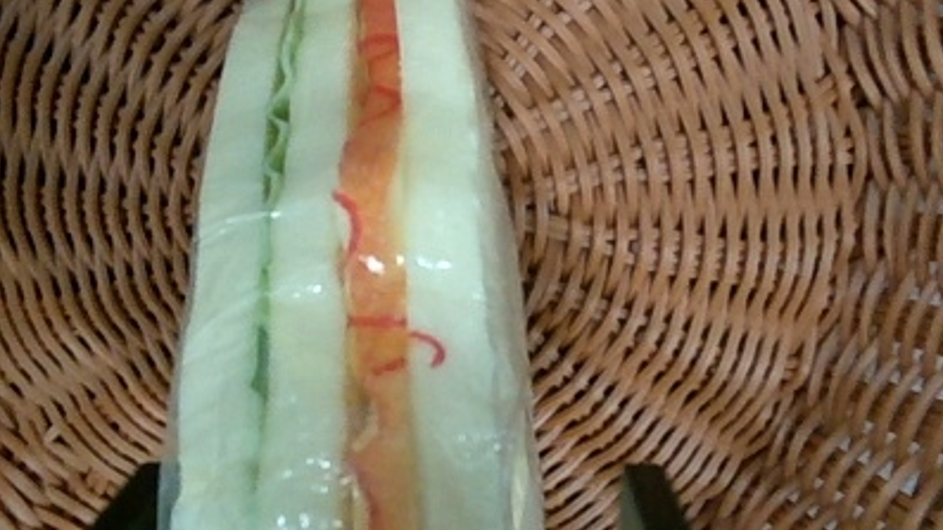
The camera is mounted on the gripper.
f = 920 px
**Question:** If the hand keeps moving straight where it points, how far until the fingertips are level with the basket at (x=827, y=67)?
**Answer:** 5.2 cm

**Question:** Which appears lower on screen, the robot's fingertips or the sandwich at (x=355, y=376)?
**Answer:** the robot's fingertips

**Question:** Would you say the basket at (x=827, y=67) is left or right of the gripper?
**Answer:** right

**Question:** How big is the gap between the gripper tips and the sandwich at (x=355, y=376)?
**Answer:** 4.1 cm

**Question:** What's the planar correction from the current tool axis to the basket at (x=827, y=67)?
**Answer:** right by 9.0 cm and up by 7.3 cm

